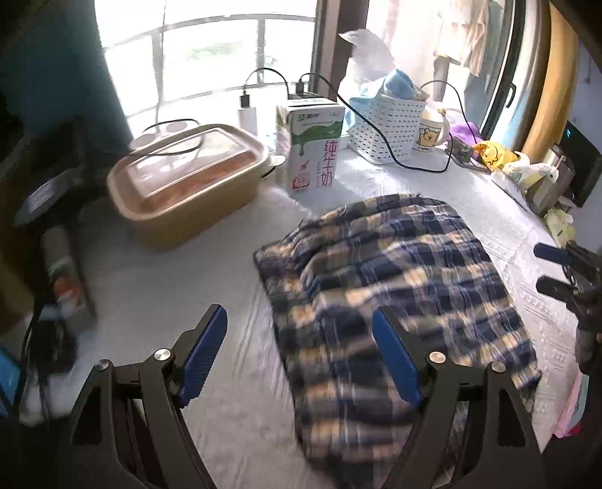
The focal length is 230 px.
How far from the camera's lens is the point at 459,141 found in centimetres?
35.9

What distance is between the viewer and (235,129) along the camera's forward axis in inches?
9.56

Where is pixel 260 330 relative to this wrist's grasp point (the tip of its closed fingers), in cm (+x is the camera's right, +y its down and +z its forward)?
(-2.9, 2.7, 3.8)

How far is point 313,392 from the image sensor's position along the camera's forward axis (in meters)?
0.110

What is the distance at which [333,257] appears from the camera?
165mm

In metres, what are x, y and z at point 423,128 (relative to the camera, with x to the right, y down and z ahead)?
(0.219, -0.210, 0.321)

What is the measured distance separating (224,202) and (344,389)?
192 millimetres

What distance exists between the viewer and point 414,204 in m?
0.219

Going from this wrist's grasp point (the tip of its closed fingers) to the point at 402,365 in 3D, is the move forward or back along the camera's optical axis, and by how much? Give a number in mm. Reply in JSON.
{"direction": "back", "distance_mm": 58}

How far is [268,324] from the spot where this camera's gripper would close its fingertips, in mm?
52

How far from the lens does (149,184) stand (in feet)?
0.566

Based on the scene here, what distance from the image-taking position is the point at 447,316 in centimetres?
14.1

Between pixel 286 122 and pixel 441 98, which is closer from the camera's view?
pixel 286 122

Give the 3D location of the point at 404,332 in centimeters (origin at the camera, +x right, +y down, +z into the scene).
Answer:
(4.4, 3.5, 8.5)

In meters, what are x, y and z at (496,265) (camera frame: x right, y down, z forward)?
(0.257, 0.021, 0.218)

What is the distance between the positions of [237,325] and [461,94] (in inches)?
76.80

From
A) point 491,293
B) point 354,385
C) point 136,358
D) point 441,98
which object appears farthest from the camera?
point 441,98

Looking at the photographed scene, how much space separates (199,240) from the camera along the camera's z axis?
21.7 centimetres

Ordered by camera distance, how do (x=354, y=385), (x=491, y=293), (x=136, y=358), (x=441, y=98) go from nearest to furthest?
(x=354, y=385) < (x=136, y=358) < (x=491, y=293) < (x=441, y=98)

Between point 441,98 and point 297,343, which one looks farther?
point 441,98

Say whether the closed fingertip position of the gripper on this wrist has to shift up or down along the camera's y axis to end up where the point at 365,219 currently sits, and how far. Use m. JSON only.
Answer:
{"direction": "up", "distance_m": 0.060}

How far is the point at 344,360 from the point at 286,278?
65 millimetres

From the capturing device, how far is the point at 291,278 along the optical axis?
0.153 meters

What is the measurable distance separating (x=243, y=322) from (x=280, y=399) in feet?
0.217

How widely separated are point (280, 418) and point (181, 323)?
0.106 metres

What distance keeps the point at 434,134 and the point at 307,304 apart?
38.9 cm

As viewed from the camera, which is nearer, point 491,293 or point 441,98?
point 491,293
